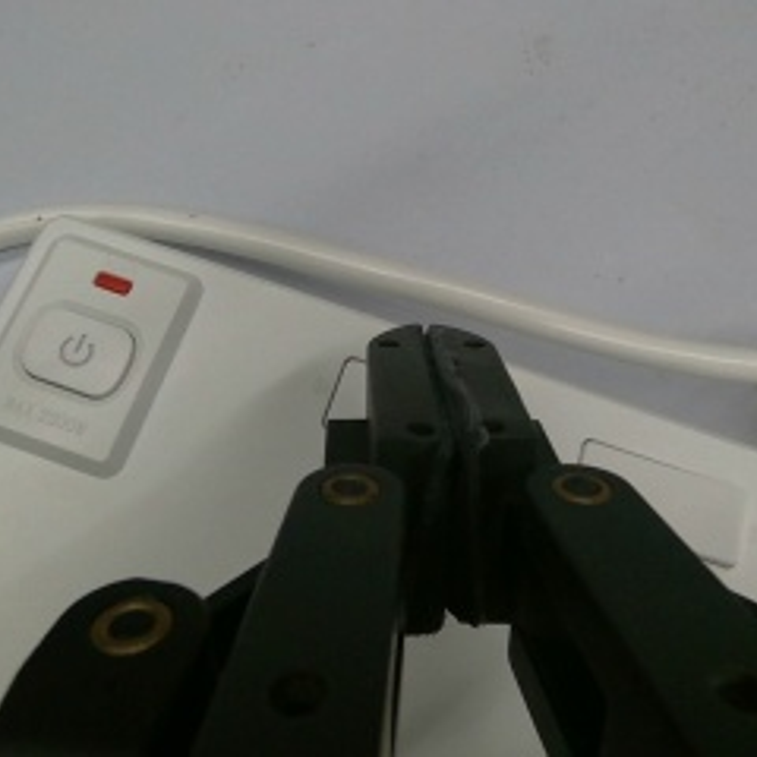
So how long's the power button near x=80, y=348? Answer: I make the power button near x=80, y=348 about 2 cm.
Can you measure the power button near x=80, y=348 to the white power strip near x=105, y=468? Answer: Around 2 cm.
